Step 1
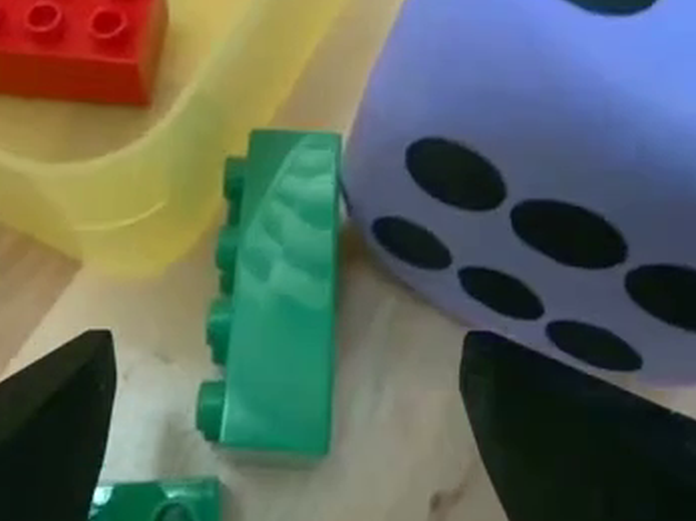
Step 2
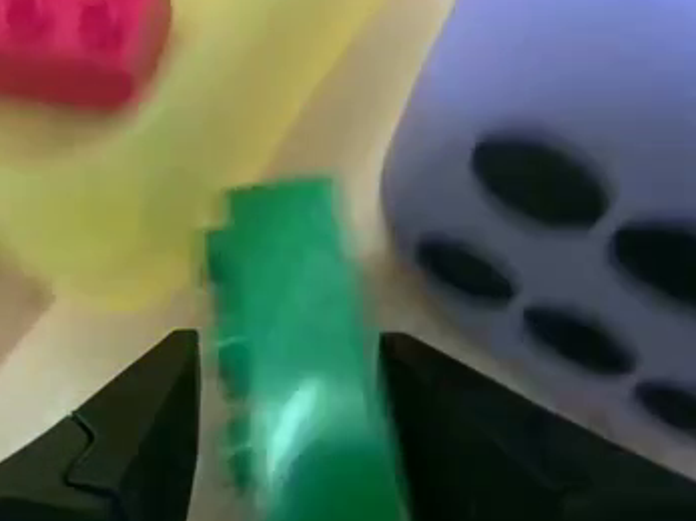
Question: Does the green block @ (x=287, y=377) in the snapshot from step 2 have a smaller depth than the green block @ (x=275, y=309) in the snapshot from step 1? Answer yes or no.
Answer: yes

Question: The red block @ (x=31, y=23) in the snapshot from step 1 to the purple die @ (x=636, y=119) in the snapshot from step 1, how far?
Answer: 13.4 cm

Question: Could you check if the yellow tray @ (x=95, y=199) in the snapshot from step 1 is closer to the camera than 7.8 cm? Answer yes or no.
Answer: no

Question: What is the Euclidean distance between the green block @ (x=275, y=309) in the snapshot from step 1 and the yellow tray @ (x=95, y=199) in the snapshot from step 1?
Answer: 3.9 cm

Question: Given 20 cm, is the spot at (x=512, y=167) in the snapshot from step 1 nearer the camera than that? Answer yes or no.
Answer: yes

